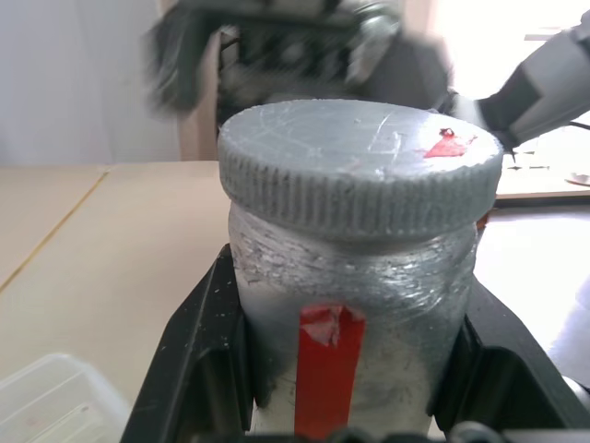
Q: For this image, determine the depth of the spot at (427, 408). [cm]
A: 6.8 cm
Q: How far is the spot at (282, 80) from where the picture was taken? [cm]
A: 14.4 cm
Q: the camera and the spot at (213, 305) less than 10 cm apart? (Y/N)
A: Y
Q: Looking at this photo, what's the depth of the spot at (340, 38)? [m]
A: 0.135 m
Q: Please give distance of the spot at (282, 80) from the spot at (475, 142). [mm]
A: 100 mm
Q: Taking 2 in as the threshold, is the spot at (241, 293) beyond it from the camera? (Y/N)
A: Y
